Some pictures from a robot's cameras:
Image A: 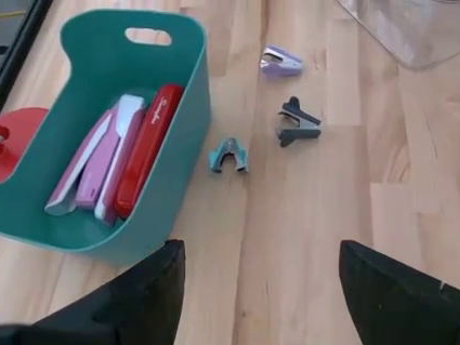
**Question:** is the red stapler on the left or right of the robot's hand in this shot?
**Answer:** left

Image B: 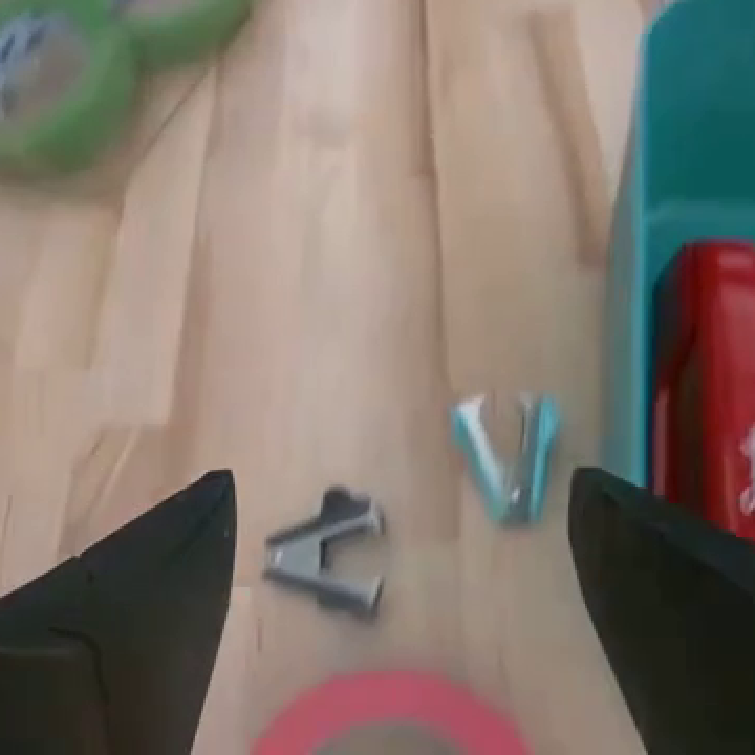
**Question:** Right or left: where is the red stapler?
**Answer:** right

